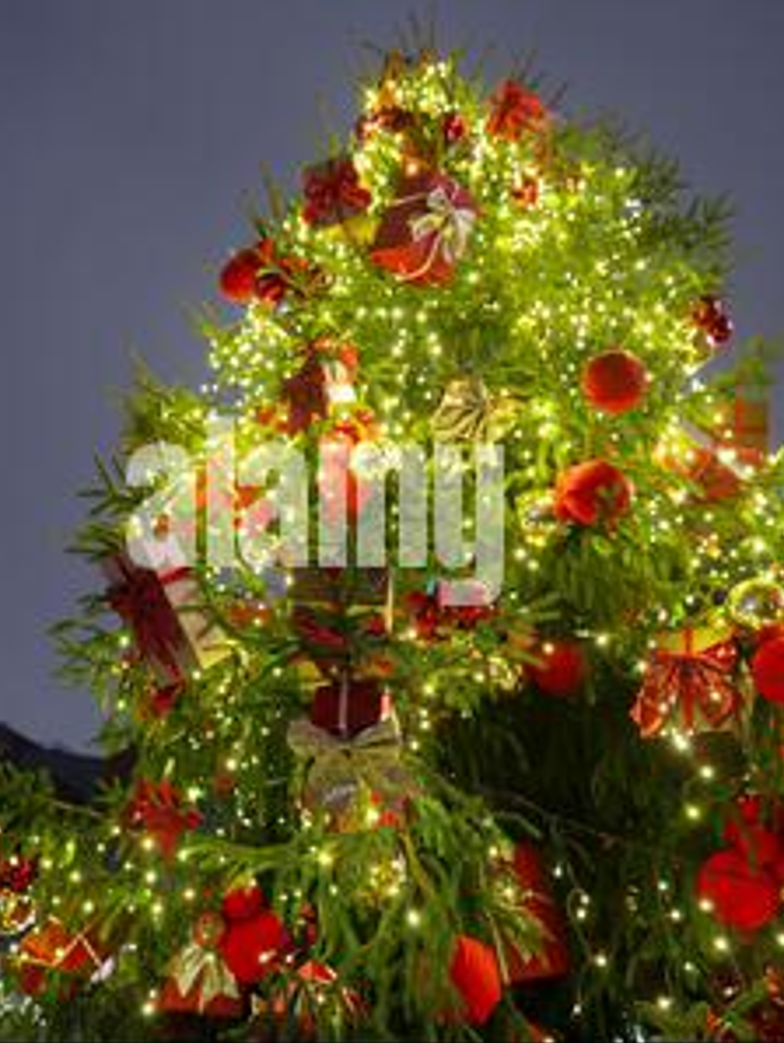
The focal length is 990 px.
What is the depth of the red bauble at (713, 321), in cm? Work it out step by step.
Edges: (701, 298), (725, 344)
Actual size ≈ 27.0 cm
Size in the image = sqrt((725 - 701)^2 + (344 - 298)^2) = 52 px
Depth = focal length * actual size / size in the image = 990 * 27.0 / 52 = 514.0 cm
